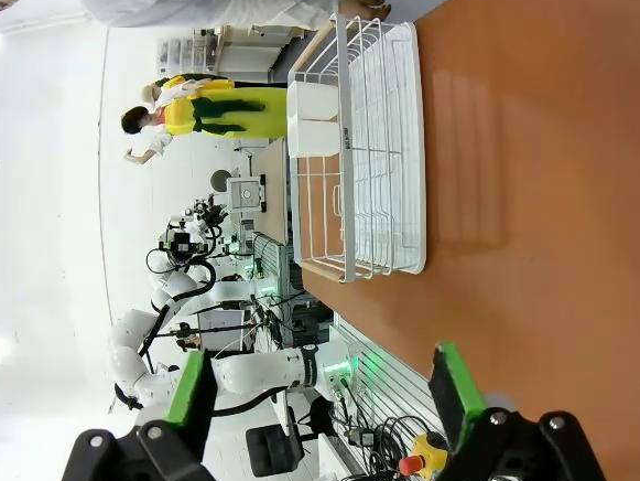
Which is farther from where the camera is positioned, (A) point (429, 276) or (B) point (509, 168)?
(A) point (429, 276)

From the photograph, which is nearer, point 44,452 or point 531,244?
point 531,244

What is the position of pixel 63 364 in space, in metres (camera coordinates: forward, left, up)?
(3.766, 2.963, -1.388)

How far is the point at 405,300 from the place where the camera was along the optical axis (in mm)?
726

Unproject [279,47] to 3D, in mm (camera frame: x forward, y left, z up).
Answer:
(3816, 431, 2001)

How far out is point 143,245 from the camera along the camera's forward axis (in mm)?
4022

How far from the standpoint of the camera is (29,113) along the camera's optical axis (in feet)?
11.301

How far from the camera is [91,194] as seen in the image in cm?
378.4

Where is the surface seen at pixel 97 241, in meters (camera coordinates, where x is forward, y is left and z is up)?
(3.841, 2.395, 0.013)

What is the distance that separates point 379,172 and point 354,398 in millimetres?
684

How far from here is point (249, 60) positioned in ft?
13.118

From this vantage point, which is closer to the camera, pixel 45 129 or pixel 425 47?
pixel 425 47

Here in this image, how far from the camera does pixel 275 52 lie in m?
3.903

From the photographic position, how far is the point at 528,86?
1.305 ft

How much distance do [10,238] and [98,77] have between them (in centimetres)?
202.7

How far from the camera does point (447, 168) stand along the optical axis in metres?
0.574

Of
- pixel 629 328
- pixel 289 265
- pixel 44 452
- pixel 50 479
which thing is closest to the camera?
pixel 629 328

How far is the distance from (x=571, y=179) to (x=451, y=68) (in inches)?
10.71

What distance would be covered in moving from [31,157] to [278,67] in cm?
294.9

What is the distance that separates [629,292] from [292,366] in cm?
100.4

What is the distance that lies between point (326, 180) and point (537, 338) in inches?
32.21

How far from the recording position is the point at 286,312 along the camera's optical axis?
2.151m

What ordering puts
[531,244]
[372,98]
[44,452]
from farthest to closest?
[44,452] → [372,98] → [531,244]
